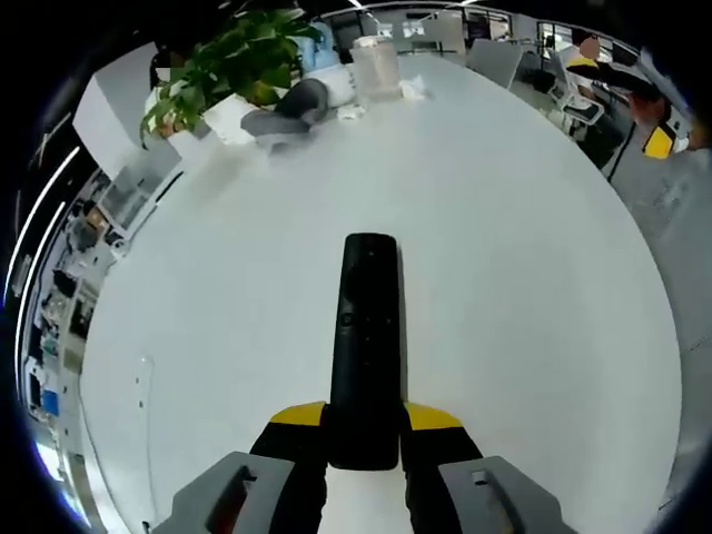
quick check: the spot at pixel [445, 401] or the spot at pixel [424, 273] closer to cam?
The spot at pixel [445, 401].

Report the depth value at the black remote at [366, 333]. Measure in centimeters.
Approximately 12.3 centimetres.

Which sits in front relative to the camera, the spot at pixel [472, 204] or the white table at [535, 333]?
The white table at [535, 333].

Give me the direct distance from the black remote at [366, 333] to the spot at pixel [455, 279]. Measure in centimeters.
Approximately 7.4 centimetres.

need distance the white table at [535, 333] to the spot at pixel [445, 401]
Measure in centimeters.
Approximately 7.4 centimetres.

Guess how far the spot at pixel [215, 158] is from the lens. Measure in centimeters.
Approximately 40.9 centimetres.

Distance of the spot at pixel [363, 97] from the lens? Measure in centimeters.
Approximately 34.9 centimetres.

